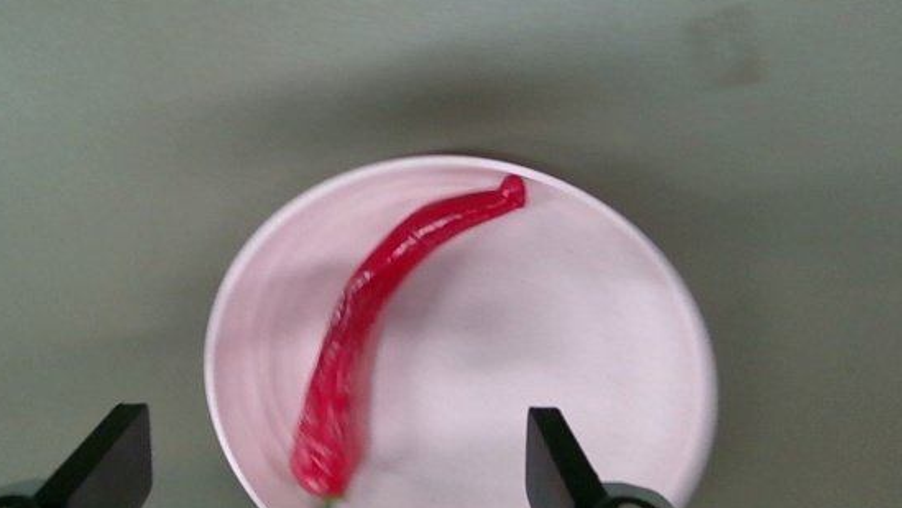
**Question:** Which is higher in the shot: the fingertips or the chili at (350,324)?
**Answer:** the chili at (350,324)

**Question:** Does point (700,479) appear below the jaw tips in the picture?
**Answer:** yes

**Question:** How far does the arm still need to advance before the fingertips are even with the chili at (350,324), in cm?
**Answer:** 8

